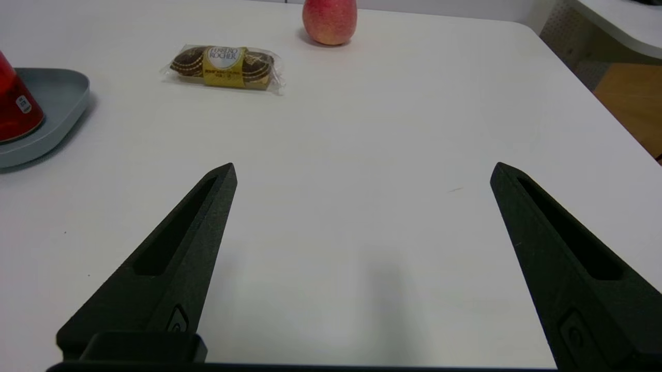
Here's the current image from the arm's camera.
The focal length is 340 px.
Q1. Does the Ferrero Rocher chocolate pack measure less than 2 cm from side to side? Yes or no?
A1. No

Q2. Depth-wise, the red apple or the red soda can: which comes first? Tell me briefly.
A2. That would be the red soda can.

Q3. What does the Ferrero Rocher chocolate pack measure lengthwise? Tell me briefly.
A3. It's about 11.5 cm long.

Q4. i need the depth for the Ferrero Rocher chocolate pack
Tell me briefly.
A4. Its depth is about 34.4 cm.

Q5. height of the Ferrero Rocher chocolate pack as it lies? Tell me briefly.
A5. It's 3.4 cm tall.

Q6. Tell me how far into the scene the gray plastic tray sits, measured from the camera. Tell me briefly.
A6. I'd estimate 32.4 cm.

